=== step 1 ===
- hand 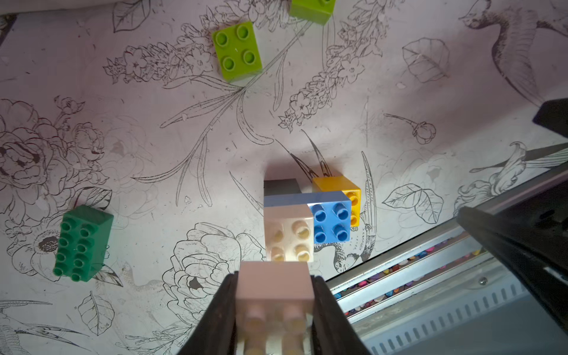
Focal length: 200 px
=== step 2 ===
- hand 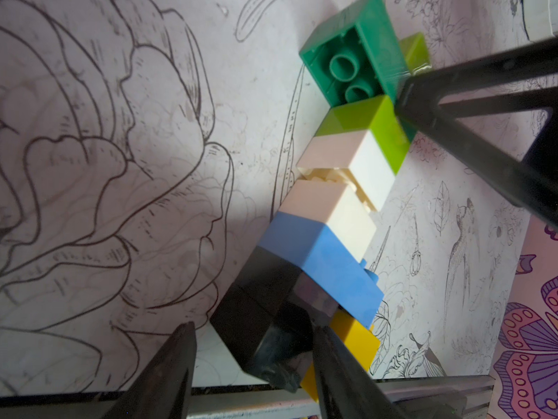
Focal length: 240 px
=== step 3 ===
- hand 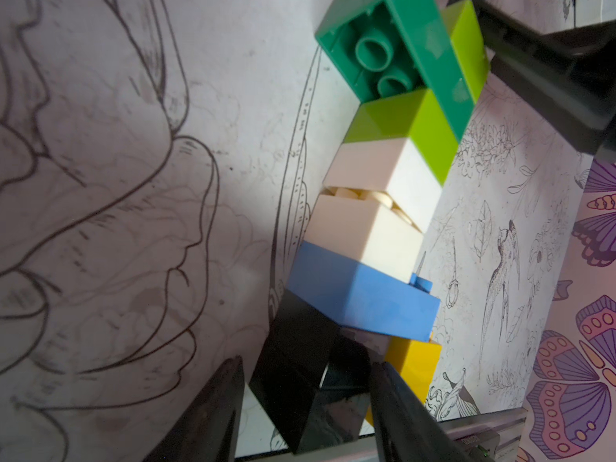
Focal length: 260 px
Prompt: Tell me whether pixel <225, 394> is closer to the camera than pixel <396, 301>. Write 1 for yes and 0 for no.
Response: 1

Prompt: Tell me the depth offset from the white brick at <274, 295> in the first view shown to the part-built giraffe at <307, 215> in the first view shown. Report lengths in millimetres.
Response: 48

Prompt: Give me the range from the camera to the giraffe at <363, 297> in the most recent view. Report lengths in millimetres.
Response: 88

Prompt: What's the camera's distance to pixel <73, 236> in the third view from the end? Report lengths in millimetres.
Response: 183

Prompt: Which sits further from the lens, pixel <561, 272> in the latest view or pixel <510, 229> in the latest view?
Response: pixel <561, 272> in the latest view

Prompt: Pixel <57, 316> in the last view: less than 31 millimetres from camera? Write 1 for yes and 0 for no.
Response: 0

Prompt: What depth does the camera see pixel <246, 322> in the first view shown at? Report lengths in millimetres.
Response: 76

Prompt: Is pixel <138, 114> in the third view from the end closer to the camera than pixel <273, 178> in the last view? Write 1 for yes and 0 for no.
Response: 0

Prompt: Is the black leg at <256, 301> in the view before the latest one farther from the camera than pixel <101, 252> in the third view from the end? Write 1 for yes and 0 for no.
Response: 0

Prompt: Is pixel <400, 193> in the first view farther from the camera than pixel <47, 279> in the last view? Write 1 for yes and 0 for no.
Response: 1

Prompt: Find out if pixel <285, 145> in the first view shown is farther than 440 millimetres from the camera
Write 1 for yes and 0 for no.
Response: 0

